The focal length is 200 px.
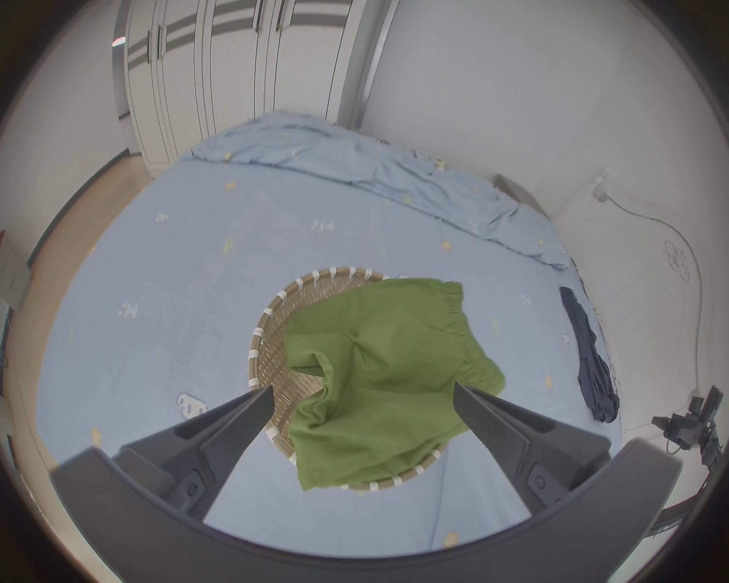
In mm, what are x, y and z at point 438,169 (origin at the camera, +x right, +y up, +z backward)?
(301, 494, -691)

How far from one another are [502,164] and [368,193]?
4.777 feet

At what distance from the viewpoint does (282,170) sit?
1.691 feet

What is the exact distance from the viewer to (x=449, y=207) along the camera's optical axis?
0.57m

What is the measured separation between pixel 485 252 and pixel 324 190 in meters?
0.51

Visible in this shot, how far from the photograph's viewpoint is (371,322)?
228 millimetres

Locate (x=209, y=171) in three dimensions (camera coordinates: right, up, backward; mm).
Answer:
(-480, 373, -452)

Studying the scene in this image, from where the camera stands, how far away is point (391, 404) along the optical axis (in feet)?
0.54

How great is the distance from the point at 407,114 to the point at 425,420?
1.64m

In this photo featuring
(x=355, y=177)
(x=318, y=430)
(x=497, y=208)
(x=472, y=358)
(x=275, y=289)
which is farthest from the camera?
(x=497, y=208)

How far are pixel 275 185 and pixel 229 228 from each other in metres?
0.19

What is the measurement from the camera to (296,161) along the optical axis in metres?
0.51

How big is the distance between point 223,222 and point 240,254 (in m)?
0.12

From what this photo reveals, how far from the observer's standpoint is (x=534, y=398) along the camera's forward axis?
32.6 centimetres

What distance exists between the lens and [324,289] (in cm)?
27.8

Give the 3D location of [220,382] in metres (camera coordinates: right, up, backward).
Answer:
(-0.203, -0.129, -0.224)

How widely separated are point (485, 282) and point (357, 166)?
19.38 inches

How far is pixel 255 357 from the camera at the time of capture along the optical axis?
186 mm

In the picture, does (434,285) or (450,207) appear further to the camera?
(450,207)

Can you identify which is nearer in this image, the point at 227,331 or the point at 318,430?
the point at 318,430

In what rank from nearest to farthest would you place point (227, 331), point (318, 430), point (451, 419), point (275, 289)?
point (318, 430) < point (451, 419) < point (227, 331) < point (275, 289)

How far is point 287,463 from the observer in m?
0.20

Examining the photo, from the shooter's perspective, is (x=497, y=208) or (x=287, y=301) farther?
(x=497, y=208)
